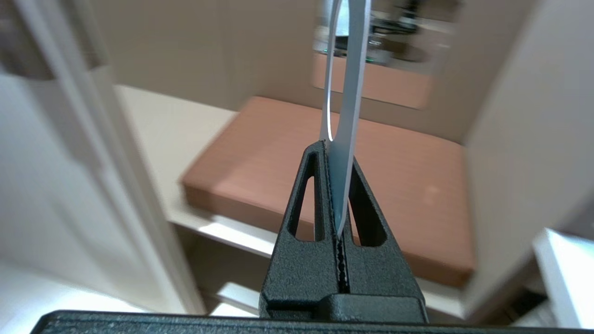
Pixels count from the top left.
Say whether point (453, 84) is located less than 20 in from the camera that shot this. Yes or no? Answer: no
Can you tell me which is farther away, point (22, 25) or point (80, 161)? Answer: point (80, 161)
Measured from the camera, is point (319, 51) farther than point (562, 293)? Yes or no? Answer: yes
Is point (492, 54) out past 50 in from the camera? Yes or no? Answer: no
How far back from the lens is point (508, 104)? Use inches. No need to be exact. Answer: 25
